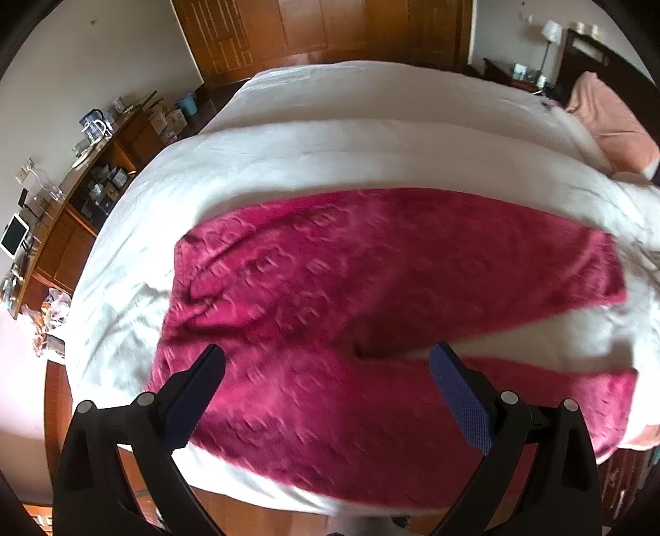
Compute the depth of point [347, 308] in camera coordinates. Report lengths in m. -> 0.348 m
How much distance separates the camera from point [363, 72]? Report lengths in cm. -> 105.0 cm
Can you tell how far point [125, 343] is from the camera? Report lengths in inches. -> 15.3 in
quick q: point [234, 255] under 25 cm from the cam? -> no
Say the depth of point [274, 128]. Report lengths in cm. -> 51.7 cm
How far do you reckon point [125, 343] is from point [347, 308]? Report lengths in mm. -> 457 mm
